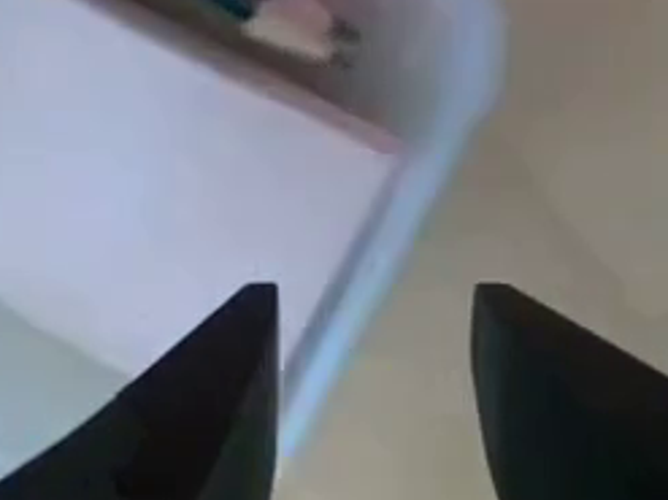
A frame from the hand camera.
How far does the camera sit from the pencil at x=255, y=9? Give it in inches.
5.4

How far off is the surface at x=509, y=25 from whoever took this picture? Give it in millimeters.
134

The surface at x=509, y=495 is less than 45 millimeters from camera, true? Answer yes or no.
no

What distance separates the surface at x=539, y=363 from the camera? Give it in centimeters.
8.2

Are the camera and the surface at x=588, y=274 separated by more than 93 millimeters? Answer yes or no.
yes

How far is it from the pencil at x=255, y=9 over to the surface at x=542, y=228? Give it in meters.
0.061

